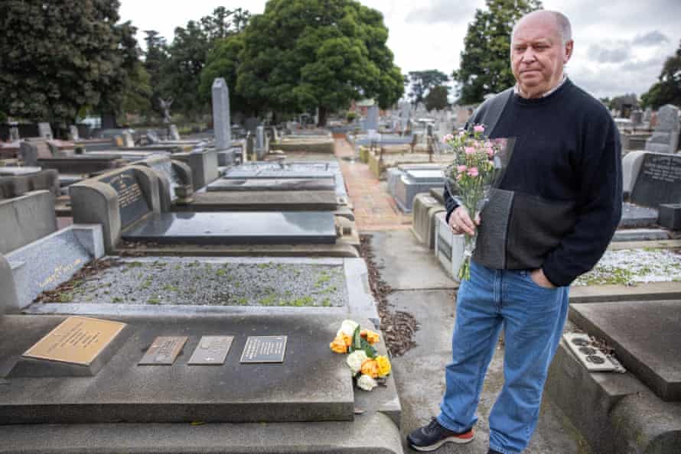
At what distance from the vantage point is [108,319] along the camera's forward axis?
331 centimetres

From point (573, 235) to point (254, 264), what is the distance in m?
3.55

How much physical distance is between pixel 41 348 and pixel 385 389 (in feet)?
6.62

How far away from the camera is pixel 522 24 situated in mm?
1957

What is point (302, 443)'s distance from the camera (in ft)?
7.35

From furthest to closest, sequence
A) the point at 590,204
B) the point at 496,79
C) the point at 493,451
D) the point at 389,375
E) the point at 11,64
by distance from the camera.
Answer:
the point at 496,79
the point at 11,64
the point at 389,375
the point at 493,451
the point at 590,204

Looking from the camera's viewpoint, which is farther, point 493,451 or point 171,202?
point 171,202

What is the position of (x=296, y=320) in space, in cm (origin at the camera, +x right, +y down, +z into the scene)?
(-31, 66, 329)

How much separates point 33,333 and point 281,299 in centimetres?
180

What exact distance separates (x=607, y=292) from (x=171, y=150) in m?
14.8

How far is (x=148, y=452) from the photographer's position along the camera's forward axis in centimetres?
220

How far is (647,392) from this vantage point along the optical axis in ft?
8.39

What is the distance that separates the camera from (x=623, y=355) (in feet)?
9.14

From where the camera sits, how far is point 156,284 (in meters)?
4.39

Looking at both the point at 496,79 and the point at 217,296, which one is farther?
the point at 496,79

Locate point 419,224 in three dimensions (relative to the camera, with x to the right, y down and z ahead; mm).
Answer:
(1283, -43, 7613)

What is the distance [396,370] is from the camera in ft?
12.1

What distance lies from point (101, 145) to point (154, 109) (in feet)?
107

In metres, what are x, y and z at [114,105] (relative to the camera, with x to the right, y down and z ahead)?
(-13.78, -7.39, 28.64)

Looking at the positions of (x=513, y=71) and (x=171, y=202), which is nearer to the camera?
(x=513, y=71)

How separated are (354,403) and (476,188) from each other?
131 centimetres

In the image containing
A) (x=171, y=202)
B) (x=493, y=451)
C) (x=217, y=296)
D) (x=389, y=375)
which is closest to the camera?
(x=493, y=451)

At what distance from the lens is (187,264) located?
4.94 m
